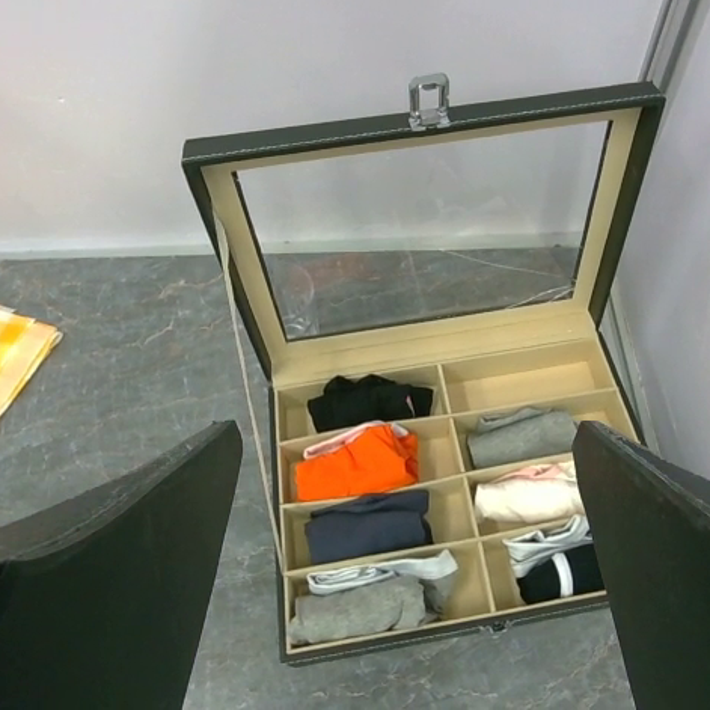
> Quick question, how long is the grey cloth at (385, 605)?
10.5 centimetres
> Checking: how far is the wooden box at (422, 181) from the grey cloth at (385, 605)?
42.6 centimetres
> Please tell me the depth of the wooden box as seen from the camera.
64.3 centimetres
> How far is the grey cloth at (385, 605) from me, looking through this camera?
45.4 centimetres
